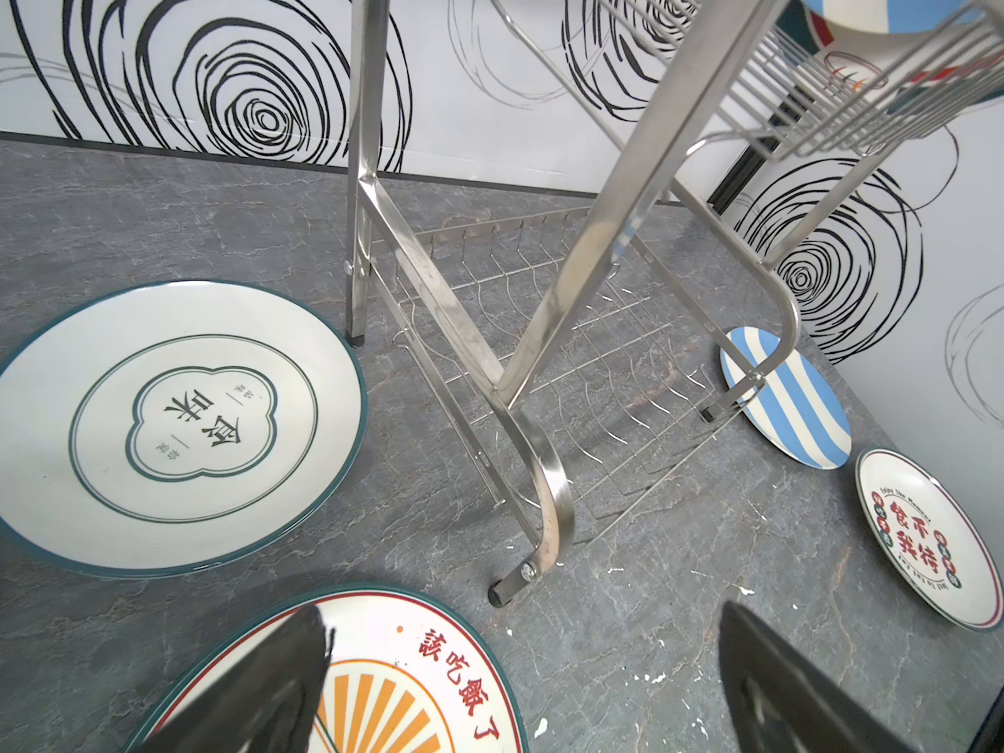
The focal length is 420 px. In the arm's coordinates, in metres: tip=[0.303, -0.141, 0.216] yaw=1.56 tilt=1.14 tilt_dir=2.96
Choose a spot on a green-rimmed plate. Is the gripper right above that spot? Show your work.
Green-rimmed plate: pixel (418, 694)
Going straight down, the gripper lands at: (397, 684)
Error right in the picture ≈ 0.013 m
Error up in the picture ≈ -0.004 m
Picture right, in the arm's axes = (cos(yaw), sin(yaw)) = (cos(1.56), sin(1.56)) = (0.011, 1.000)
Picture up, in the arm's axes = (-sin(yaw), cos(yaw)) = (-1.000, 0.011)
Move = error right * picture right + error up * picture up = 0.013 * (0.011, 1.000) + (-0.004) * (-1.000, 0.011) = (0.004, 0.013) m
New position = tip + move = (0.303, -0.141) + (0.004, 0.013) = (0.307, -0.128) m
Distance to move = sqrt(0.004^2 + 0.013^2) = 0.014 m
Lined up (within 0.02 m)? 0.014 < 0.02, so yes
